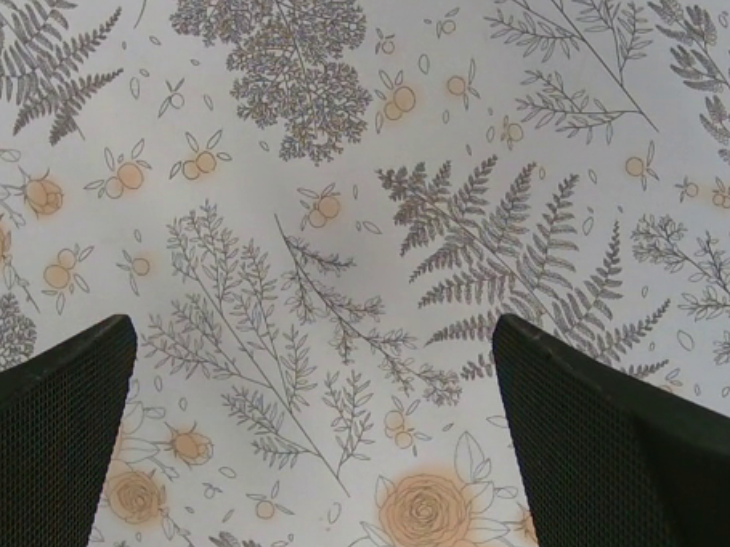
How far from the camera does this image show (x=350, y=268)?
0.965ft

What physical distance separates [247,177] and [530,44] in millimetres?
141

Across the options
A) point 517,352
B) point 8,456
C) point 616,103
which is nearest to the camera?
point 8,456

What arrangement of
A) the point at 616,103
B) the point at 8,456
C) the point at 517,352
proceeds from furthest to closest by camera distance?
the point at 616,103, the point at 517,352, the point at 8,456

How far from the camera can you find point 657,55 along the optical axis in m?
0.28

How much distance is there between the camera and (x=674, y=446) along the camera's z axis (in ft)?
0.26

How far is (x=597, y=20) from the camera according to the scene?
0.928ft

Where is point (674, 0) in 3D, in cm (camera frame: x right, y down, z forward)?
(13.7, -12.1, 28.2)

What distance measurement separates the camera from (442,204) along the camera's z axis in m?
0.29

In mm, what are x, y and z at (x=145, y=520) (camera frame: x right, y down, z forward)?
(-109, 122, 307)

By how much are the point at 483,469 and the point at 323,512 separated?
0.08 metres

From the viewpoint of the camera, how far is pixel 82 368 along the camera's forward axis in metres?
0.11

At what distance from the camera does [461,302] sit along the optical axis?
11.68 inches

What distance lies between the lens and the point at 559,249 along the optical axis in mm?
294

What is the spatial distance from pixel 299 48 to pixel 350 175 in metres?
0.06

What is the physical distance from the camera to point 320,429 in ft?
0.99

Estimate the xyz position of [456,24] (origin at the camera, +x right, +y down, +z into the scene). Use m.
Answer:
(0.041, -0.112, 0.282)

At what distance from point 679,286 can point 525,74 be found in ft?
0.39

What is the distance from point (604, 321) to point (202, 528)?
21.6 cm

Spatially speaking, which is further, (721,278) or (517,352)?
(721,278)

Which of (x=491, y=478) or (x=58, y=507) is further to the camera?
(x=491, y=478)

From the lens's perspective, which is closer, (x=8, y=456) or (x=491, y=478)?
(x=8, y=456)

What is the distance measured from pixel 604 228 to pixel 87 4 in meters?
0.26
